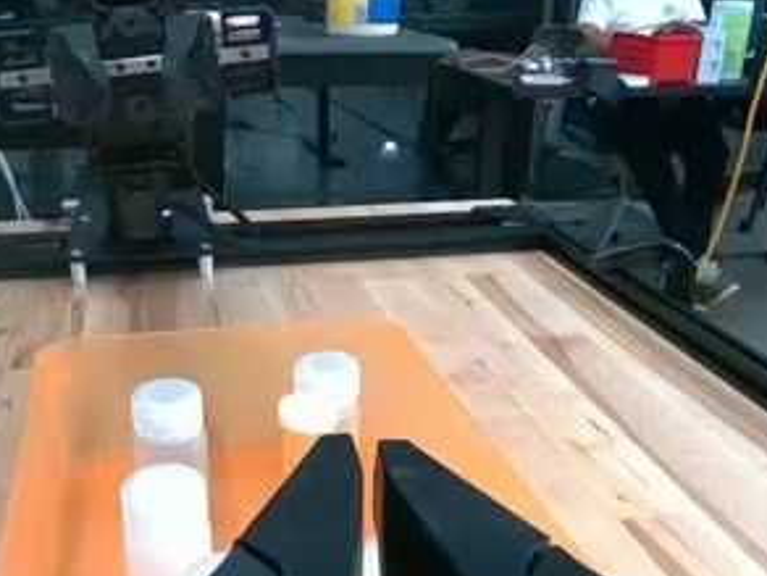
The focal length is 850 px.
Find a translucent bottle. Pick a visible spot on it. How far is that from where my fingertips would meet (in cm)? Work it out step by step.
Where the fingertips would meet: at (377, 468), depth ≈ 10.9 cm
Translucent bottle: at (166, 401), depth ≈ 38.7 cm
Forward = object depth - fingertip depth = 38.7 - 10.9 = 27.8 cm
Right of the fingertips ≈ -6.9 cm
Down from the fingertips ≈ 1.7 cm
Total distance = sqrt(forward^2 + right^2 + down^2) = sqrt(27.8^2 + (-6.9)^2 + 1.7^2) = 28.7 cm
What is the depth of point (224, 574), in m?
0.070
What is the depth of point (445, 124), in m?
3.369
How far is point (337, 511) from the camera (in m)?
0.082
